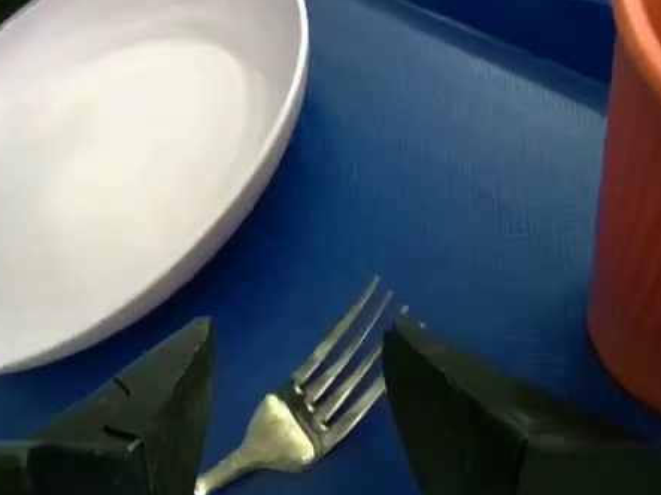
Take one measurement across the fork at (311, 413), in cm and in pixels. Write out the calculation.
True size ≈ 2.4 cm
Opposite edges: (282, 386), (340, 440)
Size in the image = √((340 − 282)² + (440 − 386)²) = 79 px
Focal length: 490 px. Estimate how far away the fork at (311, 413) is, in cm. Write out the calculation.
Distance from the camera = focal length × true size / size in the image = 490 × 2.4 / 79 = 14.9 cm
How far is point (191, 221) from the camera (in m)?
0.204
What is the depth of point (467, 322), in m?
0.148
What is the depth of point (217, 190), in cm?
20.5
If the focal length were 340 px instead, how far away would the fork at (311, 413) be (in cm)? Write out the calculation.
Distance from the camera = focal length × true size / size in the image = 340 × 2.4 / 79 = 10.3 cm
